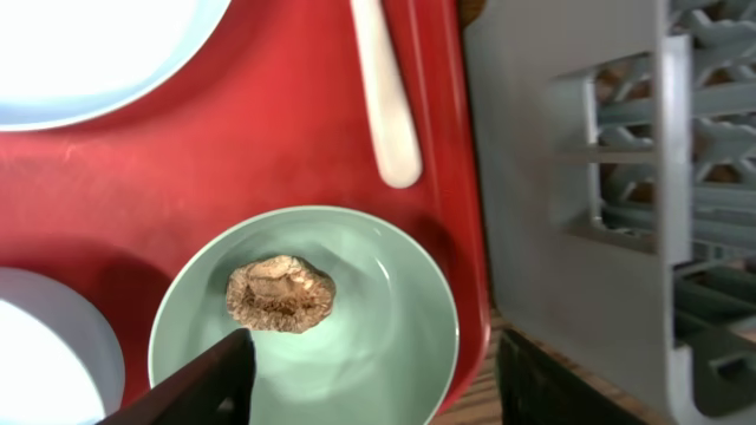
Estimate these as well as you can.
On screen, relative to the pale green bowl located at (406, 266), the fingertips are lower.
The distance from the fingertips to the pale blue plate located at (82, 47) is 168mm.
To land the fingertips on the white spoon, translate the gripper 3mm to the right, 43mm up and 112mm forward.
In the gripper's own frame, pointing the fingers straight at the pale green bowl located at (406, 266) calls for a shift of 14mm to the right and 26mm down.
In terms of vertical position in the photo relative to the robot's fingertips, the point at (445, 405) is further down.
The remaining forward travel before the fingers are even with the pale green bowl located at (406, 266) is 75mm.
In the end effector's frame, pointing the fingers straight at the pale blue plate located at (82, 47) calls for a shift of 120mm to the left and 65mm up.
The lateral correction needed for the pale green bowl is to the right.
